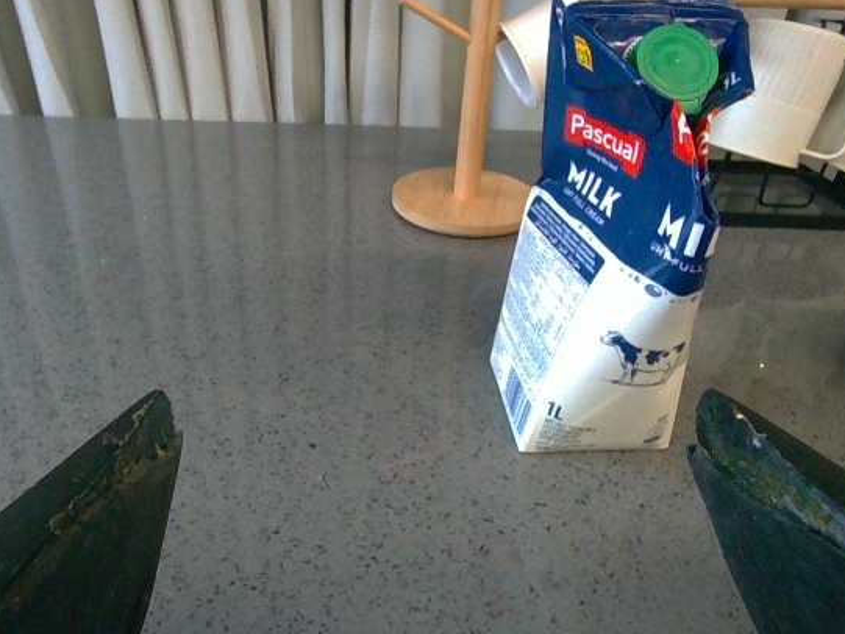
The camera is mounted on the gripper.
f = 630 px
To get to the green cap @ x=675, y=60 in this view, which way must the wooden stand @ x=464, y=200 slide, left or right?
Right.
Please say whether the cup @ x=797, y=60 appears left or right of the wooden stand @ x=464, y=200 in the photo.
Right.
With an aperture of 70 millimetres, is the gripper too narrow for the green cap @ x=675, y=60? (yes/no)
No.
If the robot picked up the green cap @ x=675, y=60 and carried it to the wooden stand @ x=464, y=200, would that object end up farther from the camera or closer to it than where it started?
Farther.
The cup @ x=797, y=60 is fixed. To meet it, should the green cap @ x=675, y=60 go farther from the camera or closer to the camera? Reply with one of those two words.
Farther.
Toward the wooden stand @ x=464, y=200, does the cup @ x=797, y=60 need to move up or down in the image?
Down.
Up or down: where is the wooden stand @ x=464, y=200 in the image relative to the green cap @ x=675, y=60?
Down.
